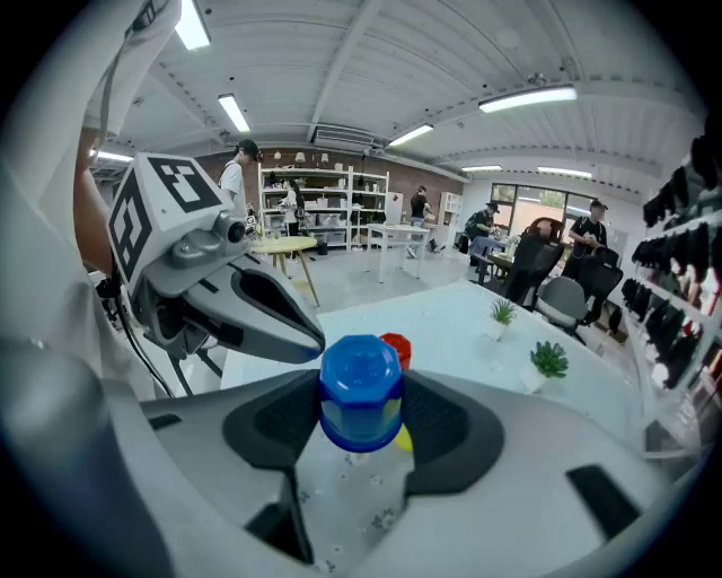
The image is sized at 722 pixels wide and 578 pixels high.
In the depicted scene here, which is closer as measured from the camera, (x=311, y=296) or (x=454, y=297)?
(x=454, y=297)

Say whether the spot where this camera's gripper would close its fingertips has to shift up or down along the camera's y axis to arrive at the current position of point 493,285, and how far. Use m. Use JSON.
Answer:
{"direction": "up", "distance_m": 0.065}

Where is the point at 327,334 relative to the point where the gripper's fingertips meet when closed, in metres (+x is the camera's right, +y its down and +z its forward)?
(-0.060, 0.047, 0.233)

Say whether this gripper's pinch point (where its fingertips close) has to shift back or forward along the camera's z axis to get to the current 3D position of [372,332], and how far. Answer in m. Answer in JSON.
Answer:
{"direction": "forward", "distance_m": 0.242}

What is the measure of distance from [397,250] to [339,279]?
233.4cm

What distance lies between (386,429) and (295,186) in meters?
3.421

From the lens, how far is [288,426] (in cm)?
6.2

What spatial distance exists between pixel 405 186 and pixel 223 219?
5.267 metres

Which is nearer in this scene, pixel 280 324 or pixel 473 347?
pixel 280 324

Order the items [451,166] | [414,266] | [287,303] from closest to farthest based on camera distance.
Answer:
[287,303]
[414,266]
[451,166]

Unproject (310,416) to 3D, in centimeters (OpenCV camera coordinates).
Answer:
(-2.8, 7.3, 8.0)

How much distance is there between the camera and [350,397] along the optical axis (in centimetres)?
7.7

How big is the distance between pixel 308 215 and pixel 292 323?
156.41 inches

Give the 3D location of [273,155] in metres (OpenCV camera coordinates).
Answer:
(-1.996, -3.026, 3.111)

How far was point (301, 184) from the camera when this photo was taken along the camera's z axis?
3.296 meters

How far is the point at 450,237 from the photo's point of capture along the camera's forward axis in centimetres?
493.9

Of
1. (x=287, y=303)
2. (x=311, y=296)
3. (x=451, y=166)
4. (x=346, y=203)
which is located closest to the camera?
(x=287, y=303)

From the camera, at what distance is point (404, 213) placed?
465.5cm

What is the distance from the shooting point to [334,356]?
0.096m

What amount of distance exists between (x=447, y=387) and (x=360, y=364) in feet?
0.155

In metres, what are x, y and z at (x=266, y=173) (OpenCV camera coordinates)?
(-1.989, -2.412, 2.980)

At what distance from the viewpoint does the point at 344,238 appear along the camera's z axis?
4129mm

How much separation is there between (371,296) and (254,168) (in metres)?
4.020

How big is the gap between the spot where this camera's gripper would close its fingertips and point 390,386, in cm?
3.4

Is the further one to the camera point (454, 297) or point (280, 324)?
point (454, 297)

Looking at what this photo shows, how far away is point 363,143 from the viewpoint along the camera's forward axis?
323.5cm

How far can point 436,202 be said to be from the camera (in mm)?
4852
